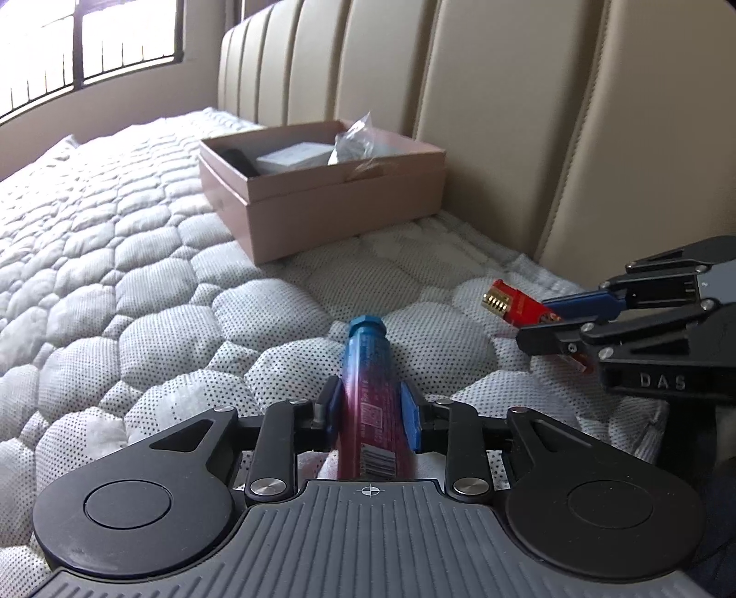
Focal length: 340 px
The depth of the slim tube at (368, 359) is 6 inches.
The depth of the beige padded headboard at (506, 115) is 10 inches.
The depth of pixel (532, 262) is 11 inches.
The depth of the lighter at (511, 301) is 8 inches.
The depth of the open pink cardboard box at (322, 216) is 10 inches.
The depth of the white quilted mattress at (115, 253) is 10 inches.
